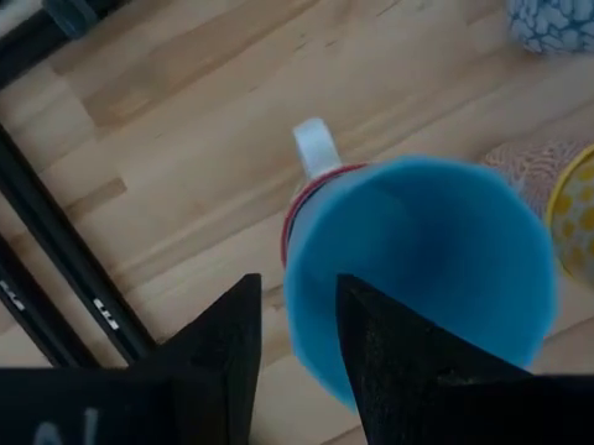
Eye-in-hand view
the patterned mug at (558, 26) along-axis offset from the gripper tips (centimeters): 16.6
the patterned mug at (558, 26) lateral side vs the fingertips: right
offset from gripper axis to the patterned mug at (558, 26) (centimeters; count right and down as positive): (16.1, -8.7)
